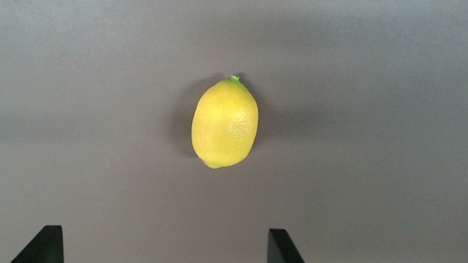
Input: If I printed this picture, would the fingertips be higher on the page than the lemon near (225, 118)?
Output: No.
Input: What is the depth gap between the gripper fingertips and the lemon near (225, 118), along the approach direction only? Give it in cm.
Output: Close to 15.7 cm.
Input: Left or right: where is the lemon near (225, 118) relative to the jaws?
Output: Right, as far as I can tell.
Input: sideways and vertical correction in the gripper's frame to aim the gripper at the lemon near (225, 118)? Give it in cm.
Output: Move 4.5 cm right and 4.4 cm up.
